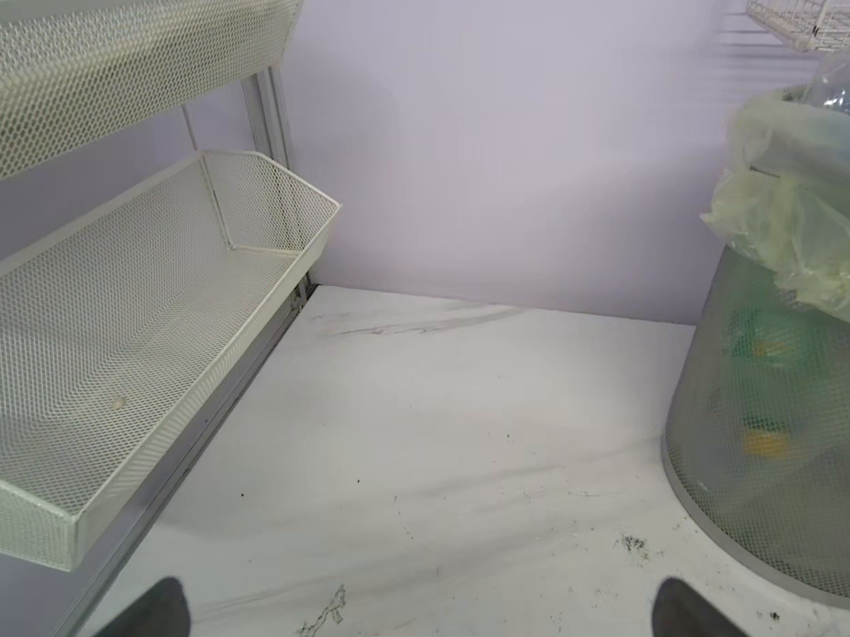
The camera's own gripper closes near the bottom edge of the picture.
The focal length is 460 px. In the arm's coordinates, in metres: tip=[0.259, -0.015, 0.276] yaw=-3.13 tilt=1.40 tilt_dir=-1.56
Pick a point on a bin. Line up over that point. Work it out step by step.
Bin: pixel (829, 495)
Going straight down, the gripper lands: below the picture
Error right in the picture: about 0.258 m
Error up in the picture: about 0.133 m
Picture right, in the arm's axes = (cos(yaw), sin(yaw)) = (cos(-3.13), sin(-3.13)) = (-1.000, -0.012)
Picture up, in the arm's axes = (-sin(yaw), cos(yaw)) = (0.012, -1.000)
Move = error right * picture right + error up * picture up = 0.258 * (-1.000, -0.012) + 0.133 * (0.012, -1.000) = (-0.256, -0.136) m
Goal = tip + move = (0.259, -0.015) + (-0.256, -0.136) = (0.003, -0.151) m
Distance to move = sqrt((-0.256)^2 + (-0.136)^2) = 0.290 m
Lined up already (within 0.02 m)? 0.290 >= 0.02, so no
